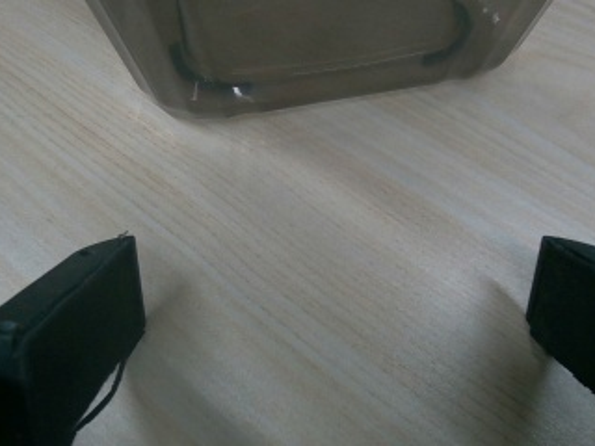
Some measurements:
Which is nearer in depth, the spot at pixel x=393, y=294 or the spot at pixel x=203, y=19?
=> spot at pixel x=393, y=294
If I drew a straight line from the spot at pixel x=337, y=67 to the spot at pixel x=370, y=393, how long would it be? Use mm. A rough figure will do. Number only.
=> 100
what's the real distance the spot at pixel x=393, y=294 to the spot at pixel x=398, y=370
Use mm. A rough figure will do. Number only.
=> 18
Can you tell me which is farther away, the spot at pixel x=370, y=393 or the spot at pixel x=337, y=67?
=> spot at pixel x=337, y=67
